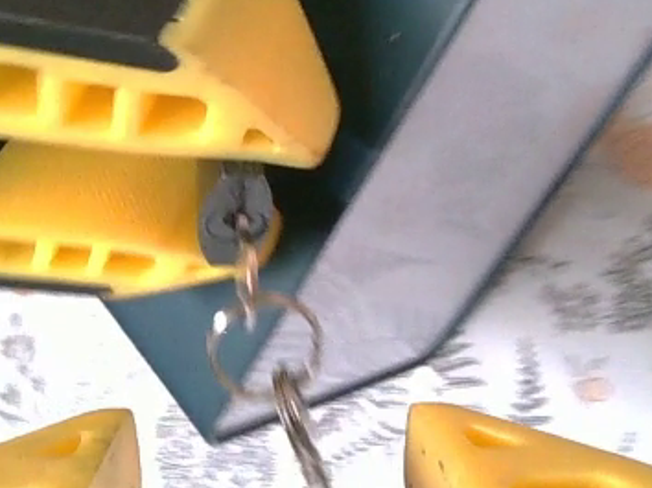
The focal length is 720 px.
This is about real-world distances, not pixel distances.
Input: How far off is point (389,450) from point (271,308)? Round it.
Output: approximately 13 centimeters
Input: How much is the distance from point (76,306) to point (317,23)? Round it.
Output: approximately 28 centimeters
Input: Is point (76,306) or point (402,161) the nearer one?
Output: point (402,161)
